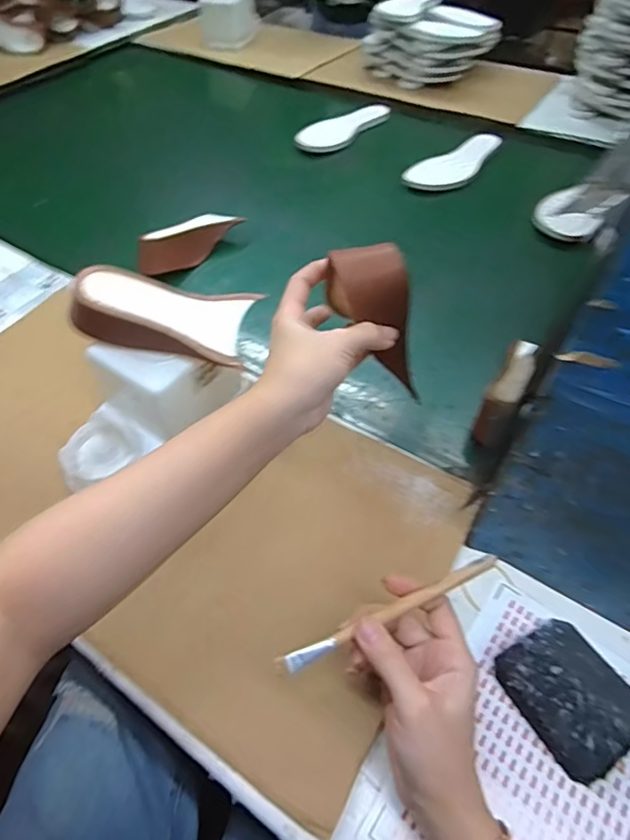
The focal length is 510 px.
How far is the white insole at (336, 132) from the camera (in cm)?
101.2
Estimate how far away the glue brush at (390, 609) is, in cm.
34.0
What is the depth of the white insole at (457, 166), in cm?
90.0
